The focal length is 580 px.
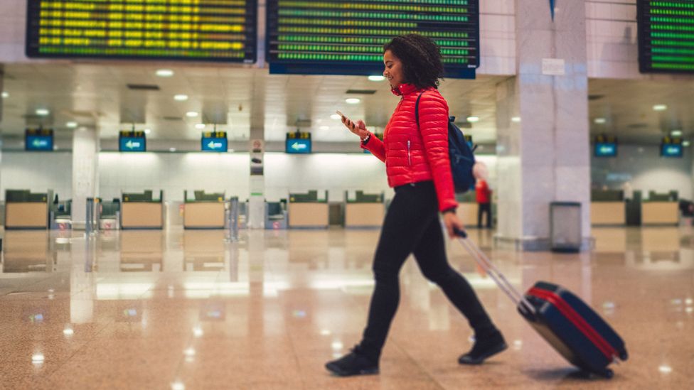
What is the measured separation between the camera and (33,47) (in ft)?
28.0

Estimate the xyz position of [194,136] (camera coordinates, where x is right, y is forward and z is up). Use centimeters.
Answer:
(-620, 2356, 240)

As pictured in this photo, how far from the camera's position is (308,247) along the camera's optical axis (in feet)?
37.5

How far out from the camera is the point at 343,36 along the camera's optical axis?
28.3 ft

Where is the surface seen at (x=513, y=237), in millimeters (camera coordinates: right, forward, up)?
(3124, 10852, -799)

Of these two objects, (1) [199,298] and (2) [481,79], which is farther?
(2) [481,79]

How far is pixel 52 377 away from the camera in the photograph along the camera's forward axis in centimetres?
271

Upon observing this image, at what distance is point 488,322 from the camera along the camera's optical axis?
3.08 m

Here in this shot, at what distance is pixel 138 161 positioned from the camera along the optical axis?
26875 millimetres

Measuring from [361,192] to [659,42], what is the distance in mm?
14426

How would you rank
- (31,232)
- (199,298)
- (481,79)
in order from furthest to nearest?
(31,232), (481,79), (199,298)

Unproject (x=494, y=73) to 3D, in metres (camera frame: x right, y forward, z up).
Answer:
(2.65, 10.40, 2.18)

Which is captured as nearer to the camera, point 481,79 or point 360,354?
point 360,354

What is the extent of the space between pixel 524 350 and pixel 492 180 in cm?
2414

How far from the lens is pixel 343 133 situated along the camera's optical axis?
23.3m

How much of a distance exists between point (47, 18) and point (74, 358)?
7098 millimetres

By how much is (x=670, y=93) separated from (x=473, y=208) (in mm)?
9863

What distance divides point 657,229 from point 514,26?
13.2m

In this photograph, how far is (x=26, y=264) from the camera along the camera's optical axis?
799cm

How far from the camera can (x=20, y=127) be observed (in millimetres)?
20453

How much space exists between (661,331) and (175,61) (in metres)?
7.48

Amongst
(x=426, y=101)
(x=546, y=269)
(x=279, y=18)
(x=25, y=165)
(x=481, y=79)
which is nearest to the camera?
(x=426, y=101)

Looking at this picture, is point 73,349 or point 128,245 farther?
point 128,245
